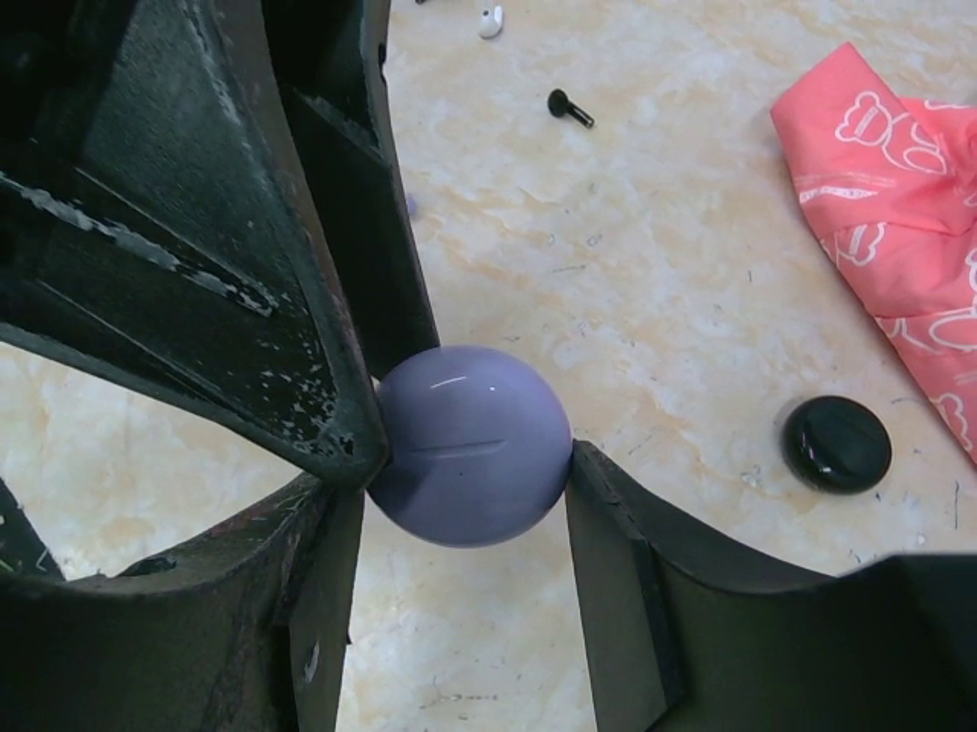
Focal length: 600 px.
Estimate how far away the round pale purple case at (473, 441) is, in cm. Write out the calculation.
Real span: about 4.6 cm
Endpoints: (464, 547), (482, 346)
Apparent span = sqrt((482 - 464)^2 + (547 - 346)^2) = 202 px
Depth = focal length * real span / apparent span = 600 * 4.6 / 202 = 13.7 cm
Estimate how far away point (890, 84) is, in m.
0.41
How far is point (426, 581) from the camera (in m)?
0.27
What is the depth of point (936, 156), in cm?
33.3
